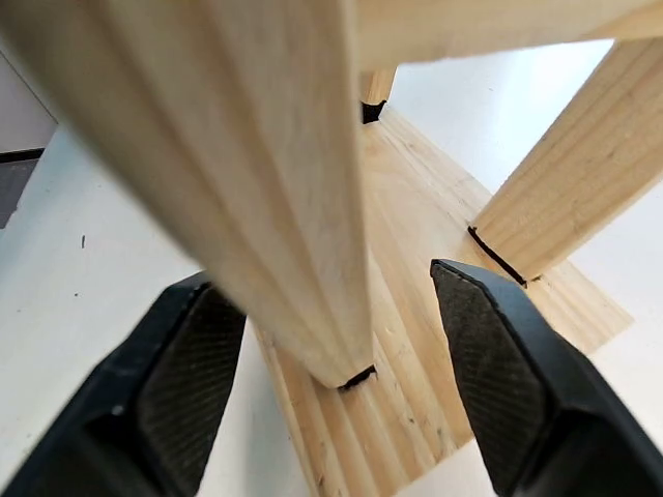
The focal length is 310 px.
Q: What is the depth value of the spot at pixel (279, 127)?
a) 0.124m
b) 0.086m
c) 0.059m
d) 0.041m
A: d
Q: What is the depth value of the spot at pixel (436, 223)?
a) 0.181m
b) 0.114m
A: a
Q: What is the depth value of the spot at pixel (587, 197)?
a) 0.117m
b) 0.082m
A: a
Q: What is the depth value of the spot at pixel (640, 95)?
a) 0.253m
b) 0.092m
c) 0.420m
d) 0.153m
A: b
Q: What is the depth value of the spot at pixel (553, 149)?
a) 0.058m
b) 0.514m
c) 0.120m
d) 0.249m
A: c
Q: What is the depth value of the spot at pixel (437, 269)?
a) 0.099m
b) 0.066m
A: a
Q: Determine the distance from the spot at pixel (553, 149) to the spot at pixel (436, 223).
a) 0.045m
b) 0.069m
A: b
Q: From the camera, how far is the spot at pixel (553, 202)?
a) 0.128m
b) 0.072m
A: a
